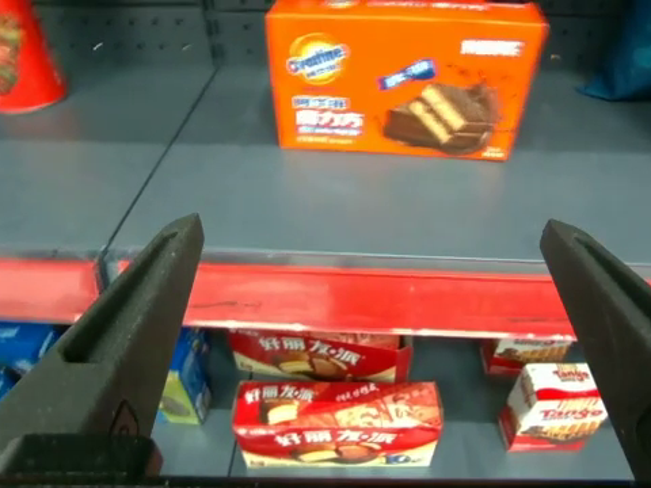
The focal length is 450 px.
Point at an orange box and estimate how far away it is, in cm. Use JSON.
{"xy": [402, 73], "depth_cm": 29.6}
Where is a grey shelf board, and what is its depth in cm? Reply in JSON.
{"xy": [308, 208], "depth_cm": 29.4}
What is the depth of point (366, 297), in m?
0.260
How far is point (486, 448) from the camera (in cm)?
57.0
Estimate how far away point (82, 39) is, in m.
0.481
